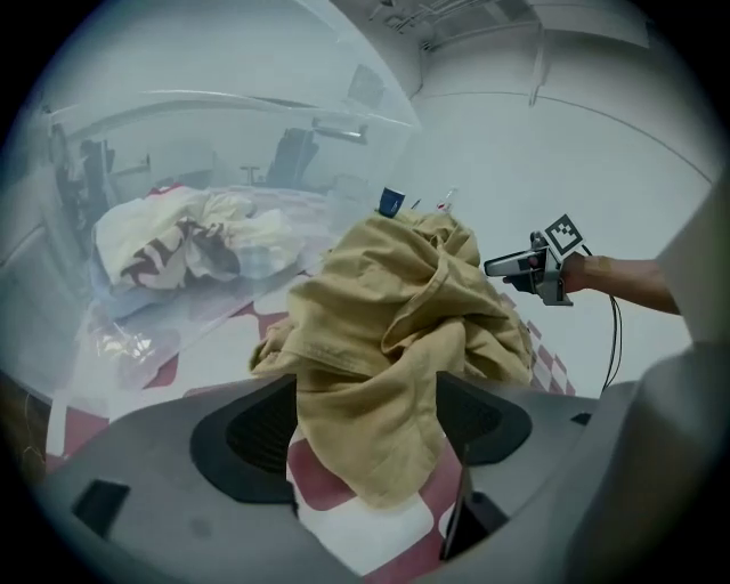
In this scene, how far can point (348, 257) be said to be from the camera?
18.6 centimetres

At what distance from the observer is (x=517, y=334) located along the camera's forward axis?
194 millimetres

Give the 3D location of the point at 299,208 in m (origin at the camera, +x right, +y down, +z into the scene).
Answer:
(-0.212, -0.255, 0.476)

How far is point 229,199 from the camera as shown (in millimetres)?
239

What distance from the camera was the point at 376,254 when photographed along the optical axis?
0.186 meters

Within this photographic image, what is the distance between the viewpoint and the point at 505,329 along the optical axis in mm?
199

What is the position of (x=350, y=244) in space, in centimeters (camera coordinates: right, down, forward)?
(-2.2, -5.6, 20.0)

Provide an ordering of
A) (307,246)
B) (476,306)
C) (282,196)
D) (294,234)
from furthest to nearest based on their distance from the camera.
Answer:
(282,196) > (307,246) > (294,234) > (476,306)

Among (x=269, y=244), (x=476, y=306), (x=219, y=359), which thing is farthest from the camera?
(x=269, y=244)

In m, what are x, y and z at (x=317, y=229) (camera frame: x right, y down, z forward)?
(-0.128, -0.154, 0.405)

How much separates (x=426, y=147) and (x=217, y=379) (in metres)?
2.558

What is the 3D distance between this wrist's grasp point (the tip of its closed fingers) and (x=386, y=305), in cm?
7.2

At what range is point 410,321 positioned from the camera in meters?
0.174

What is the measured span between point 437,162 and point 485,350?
214.7cm

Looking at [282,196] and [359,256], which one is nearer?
[359,256]

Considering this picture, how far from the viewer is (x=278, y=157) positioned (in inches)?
15.98

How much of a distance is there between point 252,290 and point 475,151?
6.492ft

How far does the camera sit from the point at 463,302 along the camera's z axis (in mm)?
176

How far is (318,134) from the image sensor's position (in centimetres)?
35.4

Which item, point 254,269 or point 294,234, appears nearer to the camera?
point 254,269

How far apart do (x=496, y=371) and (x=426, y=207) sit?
6.672 feet

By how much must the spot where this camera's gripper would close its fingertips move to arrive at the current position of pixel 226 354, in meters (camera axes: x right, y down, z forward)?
(-0.158, 0.012, 0.036)

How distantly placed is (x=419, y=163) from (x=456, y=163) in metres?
0.613

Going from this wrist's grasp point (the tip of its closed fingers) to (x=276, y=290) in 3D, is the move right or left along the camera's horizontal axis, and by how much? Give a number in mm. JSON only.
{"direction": "left", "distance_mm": 138}

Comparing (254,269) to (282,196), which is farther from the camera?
(282,196)

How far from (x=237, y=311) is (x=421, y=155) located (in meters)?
2.476
